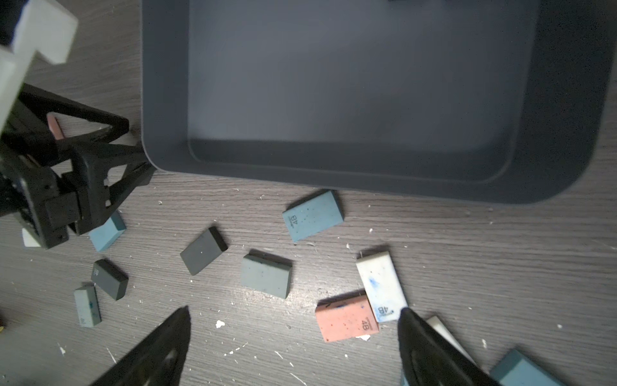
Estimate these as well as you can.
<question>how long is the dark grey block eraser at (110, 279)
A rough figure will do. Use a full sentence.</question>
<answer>The real-world length of the dark grey block eraser at (110, 279) comes to approximately 5 cm.</answer>
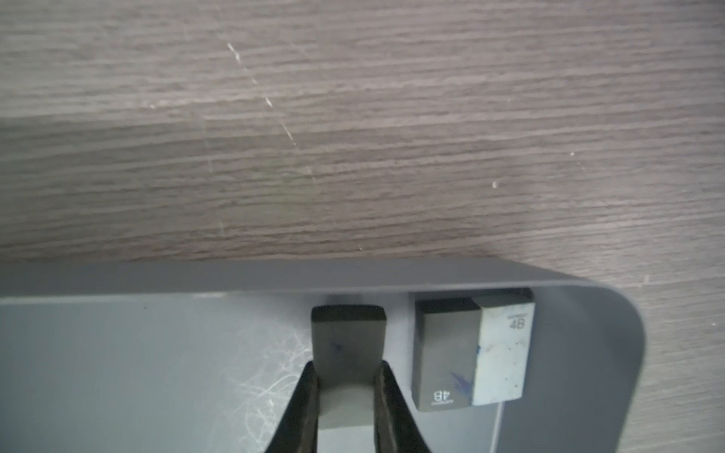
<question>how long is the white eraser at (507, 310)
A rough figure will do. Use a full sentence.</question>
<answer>The real-world length of the white eraser at (507, 310) comes to approximately 5 cm.</answer>
